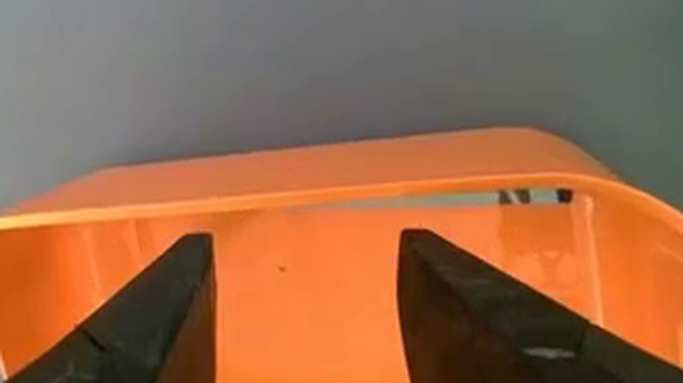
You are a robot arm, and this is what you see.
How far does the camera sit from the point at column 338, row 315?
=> Around 19.0 centimeters.
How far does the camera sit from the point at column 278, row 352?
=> Around 19.7 centimeters.
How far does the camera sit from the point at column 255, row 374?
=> Around 20.0 centimeters.
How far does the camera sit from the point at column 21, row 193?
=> Around 19.4 centimeters.
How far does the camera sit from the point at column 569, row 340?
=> Around 7.6 centimeters.
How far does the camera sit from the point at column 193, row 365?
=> Around 8.3 centimeters.
